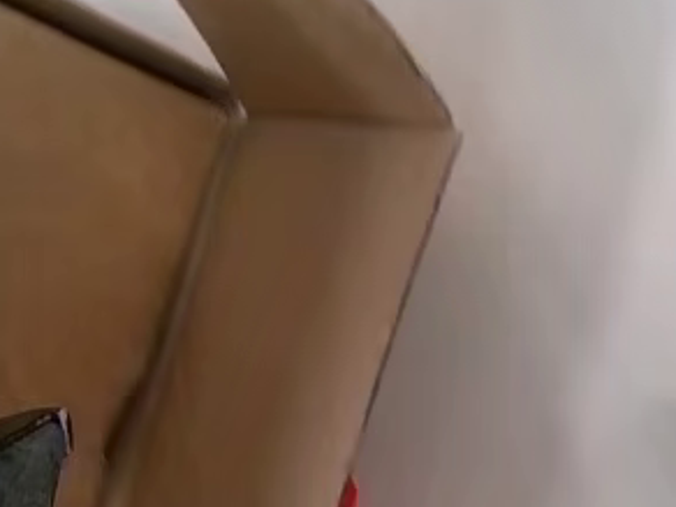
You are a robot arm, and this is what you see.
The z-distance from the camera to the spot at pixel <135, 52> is 0.139 metres.
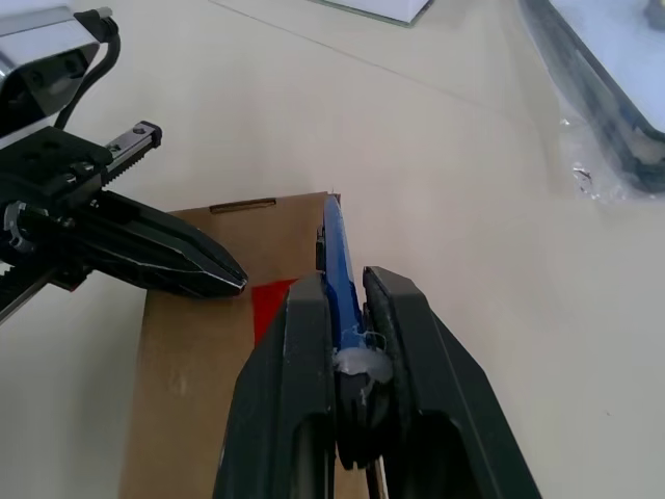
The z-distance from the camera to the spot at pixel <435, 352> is 0.065 metres.
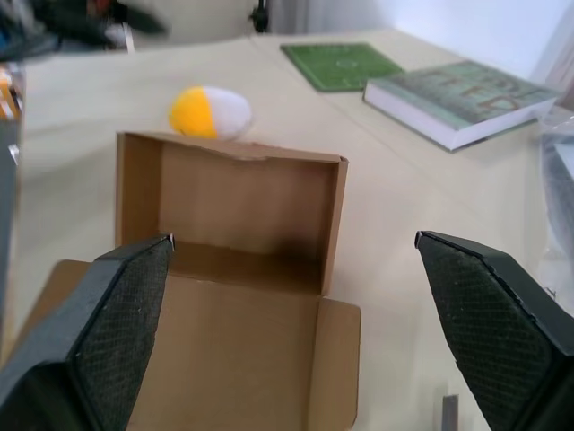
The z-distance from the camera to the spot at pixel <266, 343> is 0.214 metres.
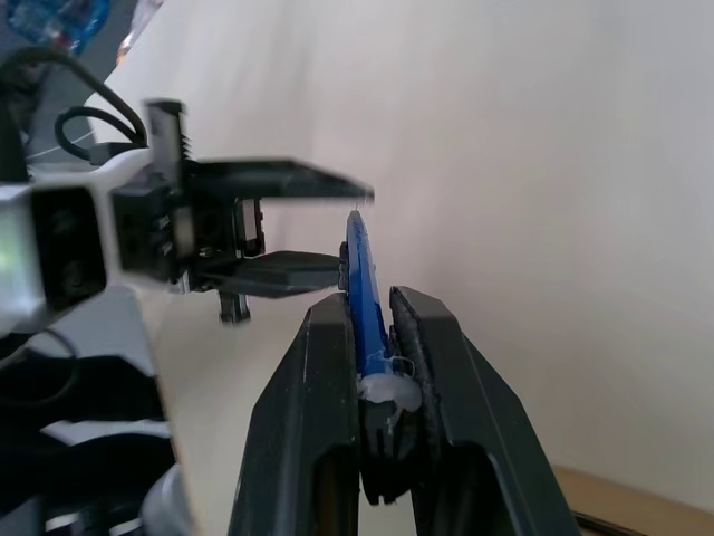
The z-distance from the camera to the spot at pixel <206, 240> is 0.177 metres.
